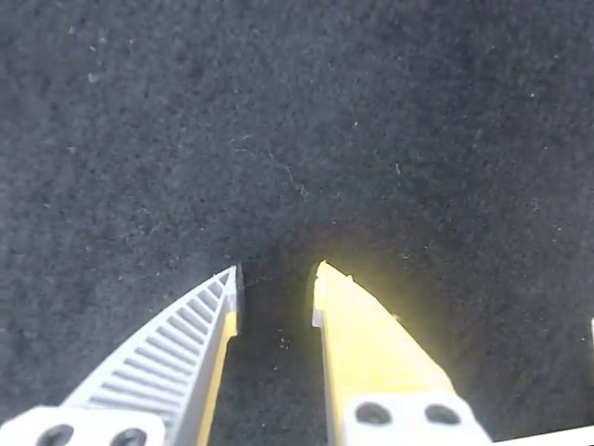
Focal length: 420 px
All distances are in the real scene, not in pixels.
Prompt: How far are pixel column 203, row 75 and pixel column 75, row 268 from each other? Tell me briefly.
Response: Around 58 mm, point to point.

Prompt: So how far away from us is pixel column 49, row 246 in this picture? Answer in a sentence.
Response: I'd say 106 mm.

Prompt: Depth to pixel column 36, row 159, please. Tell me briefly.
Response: Close to 101 mm.

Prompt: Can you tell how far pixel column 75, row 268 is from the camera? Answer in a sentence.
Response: I'd estimate 108 mm.

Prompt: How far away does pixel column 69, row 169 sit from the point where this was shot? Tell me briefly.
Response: Depth: 102 mm.

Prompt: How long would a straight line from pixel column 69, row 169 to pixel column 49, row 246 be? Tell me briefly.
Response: Just about 20 mm.

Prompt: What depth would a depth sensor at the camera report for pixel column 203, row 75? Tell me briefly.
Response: 101 mm.

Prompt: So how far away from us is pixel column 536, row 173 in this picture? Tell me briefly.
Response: About 118 mm.

